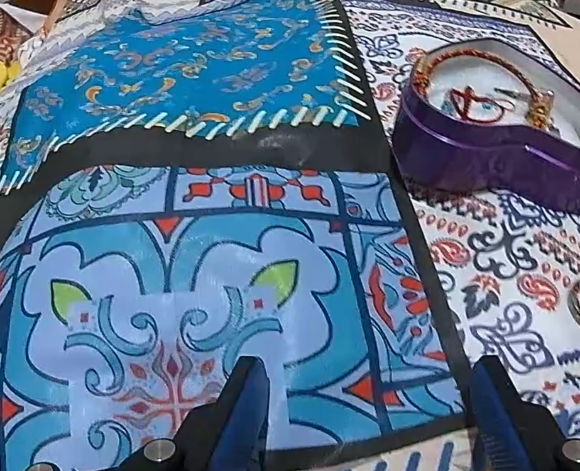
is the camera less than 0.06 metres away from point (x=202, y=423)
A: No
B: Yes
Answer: A
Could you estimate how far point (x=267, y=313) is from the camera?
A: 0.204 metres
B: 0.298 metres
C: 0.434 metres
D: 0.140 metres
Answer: D
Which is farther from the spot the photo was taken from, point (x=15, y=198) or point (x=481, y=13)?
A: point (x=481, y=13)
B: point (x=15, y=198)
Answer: A
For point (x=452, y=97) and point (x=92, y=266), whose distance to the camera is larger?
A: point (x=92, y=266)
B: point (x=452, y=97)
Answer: B
